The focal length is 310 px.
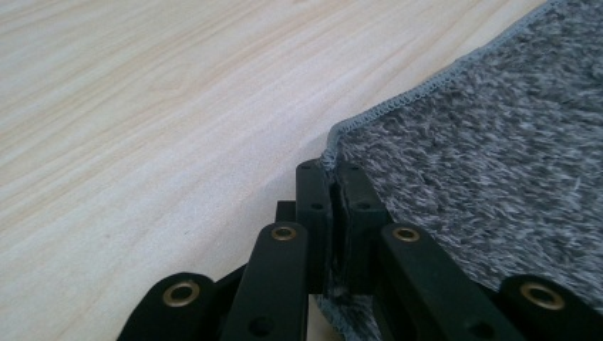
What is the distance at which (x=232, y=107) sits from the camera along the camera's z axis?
137mm

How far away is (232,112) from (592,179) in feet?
0.443

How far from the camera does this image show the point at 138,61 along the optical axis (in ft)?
0.475

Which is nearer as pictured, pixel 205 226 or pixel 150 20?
pixel 205 226

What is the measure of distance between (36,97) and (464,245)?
0.598 ft

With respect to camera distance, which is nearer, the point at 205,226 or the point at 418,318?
the point at 418,318

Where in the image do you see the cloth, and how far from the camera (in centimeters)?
(485, 162), 10.8 centimeters

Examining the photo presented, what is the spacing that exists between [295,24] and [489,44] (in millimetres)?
97

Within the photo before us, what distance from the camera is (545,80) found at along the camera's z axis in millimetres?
132

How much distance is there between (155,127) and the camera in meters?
0.132

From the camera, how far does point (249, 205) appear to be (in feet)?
0.396

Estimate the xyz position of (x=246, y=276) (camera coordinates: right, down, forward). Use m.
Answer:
(-0.011, 0.021, 0.060)

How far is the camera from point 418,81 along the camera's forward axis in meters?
0.140

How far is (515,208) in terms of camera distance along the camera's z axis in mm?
98

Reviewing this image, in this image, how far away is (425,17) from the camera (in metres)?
0.158

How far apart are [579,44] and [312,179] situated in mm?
151

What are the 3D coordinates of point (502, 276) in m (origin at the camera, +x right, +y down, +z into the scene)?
(0.059, 0.031, 0.090)

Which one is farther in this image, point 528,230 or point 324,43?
point 324,43
